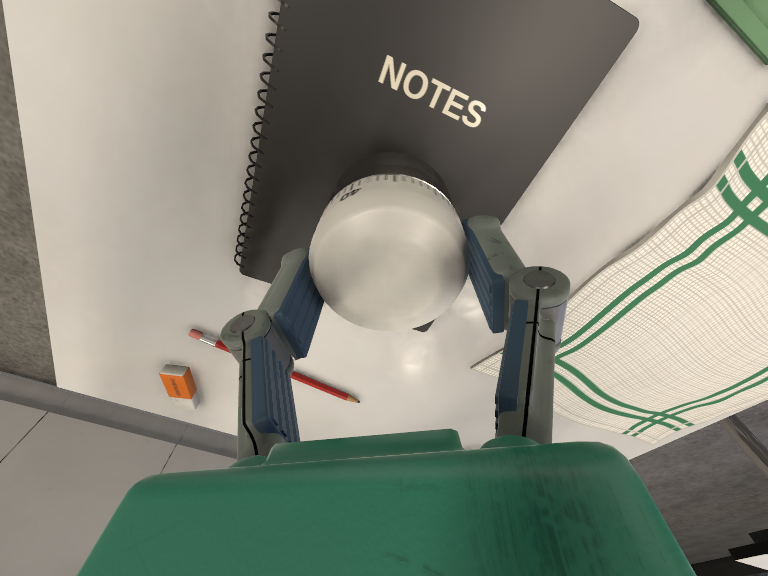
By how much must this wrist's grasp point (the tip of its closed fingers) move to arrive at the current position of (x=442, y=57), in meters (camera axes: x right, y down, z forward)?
(0.025, -0.100, 0.021)

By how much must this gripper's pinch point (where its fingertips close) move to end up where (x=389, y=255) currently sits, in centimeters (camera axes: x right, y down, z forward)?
(-0.1, -0.3, -1.9)

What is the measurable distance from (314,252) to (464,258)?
54mm

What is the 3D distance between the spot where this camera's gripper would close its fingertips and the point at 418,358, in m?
0.186

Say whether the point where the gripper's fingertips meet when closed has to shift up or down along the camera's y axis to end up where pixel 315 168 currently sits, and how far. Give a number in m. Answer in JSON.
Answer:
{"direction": "up", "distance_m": 0.060}

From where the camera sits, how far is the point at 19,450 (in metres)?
1.389

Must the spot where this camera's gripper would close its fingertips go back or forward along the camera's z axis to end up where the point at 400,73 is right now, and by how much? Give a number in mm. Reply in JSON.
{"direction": "forward", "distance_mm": 25}

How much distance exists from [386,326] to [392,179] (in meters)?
0.057

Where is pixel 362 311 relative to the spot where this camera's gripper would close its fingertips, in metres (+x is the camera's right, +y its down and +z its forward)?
(-0.011, 0.017, -0.004)

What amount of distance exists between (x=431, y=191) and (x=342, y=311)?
0.186ft

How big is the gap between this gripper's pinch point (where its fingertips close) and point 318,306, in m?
0.033

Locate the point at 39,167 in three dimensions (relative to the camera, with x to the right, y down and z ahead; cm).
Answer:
(-21.3, -7.5, 19.7)

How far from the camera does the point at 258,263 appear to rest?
0.221 metres

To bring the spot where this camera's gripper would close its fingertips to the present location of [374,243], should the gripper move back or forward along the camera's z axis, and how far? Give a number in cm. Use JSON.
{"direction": "back", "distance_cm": 2.2}

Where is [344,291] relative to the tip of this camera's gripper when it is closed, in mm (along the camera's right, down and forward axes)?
(-17, 9, -9)

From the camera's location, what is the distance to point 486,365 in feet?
0.963

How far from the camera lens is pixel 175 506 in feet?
0.143

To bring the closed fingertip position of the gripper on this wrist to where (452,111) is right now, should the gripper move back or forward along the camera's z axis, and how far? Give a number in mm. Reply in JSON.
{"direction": "forward", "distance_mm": 34}

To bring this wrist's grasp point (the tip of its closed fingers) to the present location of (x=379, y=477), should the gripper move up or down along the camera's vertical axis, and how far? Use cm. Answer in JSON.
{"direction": "down", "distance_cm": 3.2}

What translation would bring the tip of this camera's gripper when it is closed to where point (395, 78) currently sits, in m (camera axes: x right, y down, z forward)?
(0.003, -0.094, 0.027)
